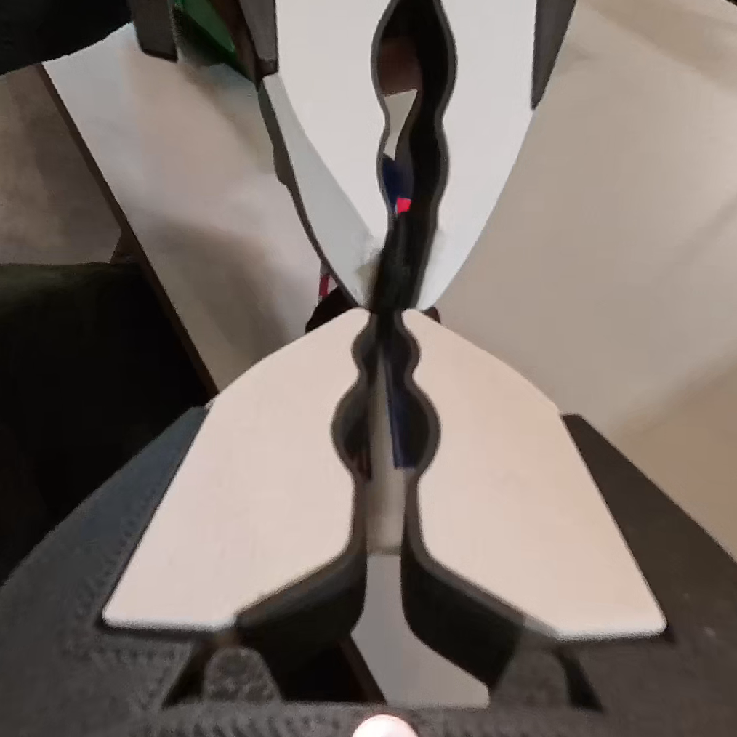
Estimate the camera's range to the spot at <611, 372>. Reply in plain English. Roughly 255 millimeters.
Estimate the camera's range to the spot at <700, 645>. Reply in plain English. Roughly 63 millimeters.
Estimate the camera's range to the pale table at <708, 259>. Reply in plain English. Roughly 305 millimeters.
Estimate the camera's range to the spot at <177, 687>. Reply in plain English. Roughly 61 millimeters.
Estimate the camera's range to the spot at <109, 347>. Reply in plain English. Roughly 323 millimeters.
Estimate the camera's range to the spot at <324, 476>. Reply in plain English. Roughly 85 millimeters.
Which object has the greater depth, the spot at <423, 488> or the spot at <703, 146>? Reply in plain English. The spot at <703, 146>.
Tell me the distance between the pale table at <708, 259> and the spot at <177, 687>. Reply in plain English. The distance is about 330 millimeters.
